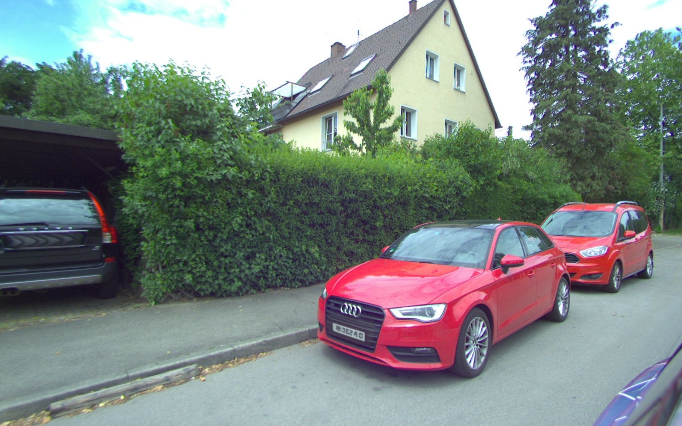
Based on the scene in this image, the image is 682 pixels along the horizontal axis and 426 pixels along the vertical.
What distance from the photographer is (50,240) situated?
16.2 feet

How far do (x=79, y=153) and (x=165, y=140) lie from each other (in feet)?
6.60

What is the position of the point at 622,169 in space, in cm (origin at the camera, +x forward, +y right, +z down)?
(1726, 1277, -189)

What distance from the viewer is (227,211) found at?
5.68 meters

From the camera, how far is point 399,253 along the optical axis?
5.07 m

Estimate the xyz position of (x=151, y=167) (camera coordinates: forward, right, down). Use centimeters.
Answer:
(495, -256, -59)

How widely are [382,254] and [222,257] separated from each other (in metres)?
2.48

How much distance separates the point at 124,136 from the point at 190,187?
1034 mm

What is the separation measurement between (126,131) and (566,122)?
16.9m

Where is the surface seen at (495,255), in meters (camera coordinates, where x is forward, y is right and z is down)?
(4.72, 1.93, 0.51)

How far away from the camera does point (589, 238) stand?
7.50 meters

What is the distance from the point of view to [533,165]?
461 inches

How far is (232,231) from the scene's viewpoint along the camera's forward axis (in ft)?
18.8

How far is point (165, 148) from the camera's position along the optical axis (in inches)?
205

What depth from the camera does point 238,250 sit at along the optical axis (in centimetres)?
577

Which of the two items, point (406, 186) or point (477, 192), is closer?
point (406, 186)

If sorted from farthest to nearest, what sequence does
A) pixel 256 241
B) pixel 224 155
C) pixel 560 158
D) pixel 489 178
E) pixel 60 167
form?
pixel 560 158 → pixel 489 178 → pixel 60 167 → pixel 256 241 → pixel 224 155

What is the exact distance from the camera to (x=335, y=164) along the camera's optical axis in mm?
6829

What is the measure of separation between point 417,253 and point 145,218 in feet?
13.3

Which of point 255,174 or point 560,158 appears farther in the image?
point 560,158

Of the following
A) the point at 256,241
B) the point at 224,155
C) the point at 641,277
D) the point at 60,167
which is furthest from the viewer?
the point at 641,277

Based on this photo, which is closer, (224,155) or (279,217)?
(224,155)

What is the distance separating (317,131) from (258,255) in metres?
13.3
